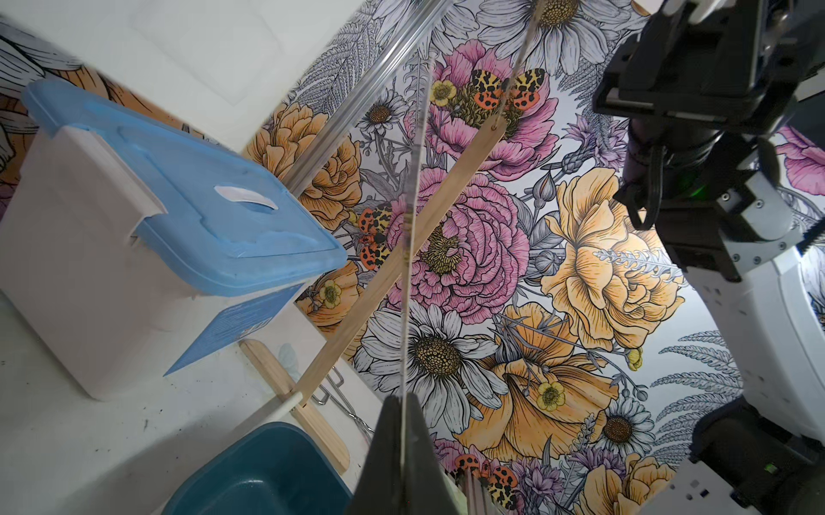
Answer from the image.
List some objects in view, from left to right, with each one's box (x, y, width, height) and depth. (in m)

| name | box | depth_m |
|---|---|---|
| white box blue lid | [23, 79, 324, 218] | 0.246 |
| teal plastic bin | [162, 422, 189, 93] | 0.311 |
| wooden stick | [238, 339, 112, 135] | 0.414 |
| wooden stick | [296, 116, 211, 284] | 0.368 |
| metal tongs | [312, 367, 63, 77] | 0.512 |

